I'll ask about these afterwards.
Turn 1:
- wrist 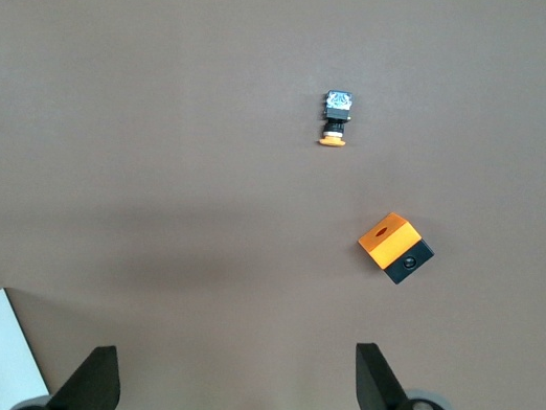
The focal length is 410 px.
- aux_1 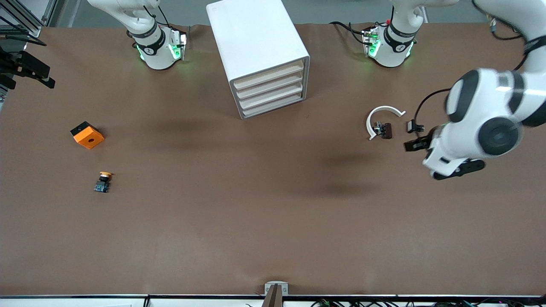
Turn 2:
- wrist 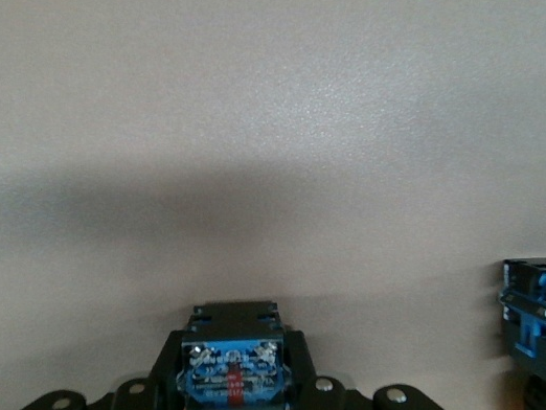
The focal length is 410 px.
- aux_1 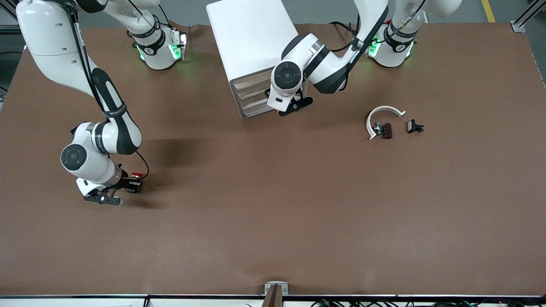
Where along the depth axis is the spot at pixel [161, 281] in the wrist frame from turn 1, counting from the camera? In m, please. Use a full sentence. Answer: The distance between the lens and the spot at pixel [161, 281] in the wrist frame from turn 1 is 0.662 m.
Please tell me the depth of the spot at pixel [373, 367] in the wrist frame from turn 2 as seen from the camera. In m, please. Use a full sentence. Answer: The photo places the spot at pixel [373, 367] in the wrist frame from turn 2 at a depth of 0.158 m.
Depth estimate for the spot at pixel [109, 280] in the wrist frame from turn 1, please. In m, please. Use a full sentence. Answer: The depth of the spot at pixel [109, 280] in the wrist frame from turn 1 is 0.661 m.
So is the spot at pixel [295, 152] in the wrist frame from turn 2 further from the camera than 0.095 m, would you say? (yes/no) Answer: Yes
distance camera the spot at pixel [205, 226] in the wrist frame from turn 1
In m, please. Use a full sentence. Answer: From where the picture was taken, the spot at pixel [205, 226] in the wrist frame from turn 1 is about 0.647 m away.
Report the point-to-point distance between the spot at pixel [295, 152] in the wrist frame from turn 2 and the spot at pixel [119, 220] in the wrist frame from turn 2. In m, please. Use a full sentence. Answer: The 3D distance between the spot at pixel [295, 152] in the wrist frame from turn 2 and the spot at pixel [119, 220] in the wrist frame from turn 2 comes to 0.068 m.
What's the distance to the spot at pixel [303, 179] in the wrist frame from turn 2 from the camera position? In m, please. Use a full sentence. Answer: The spot at pixel [303, 179] in the wrist frame from turn 2 appears at a camera distance of 0.148 m.
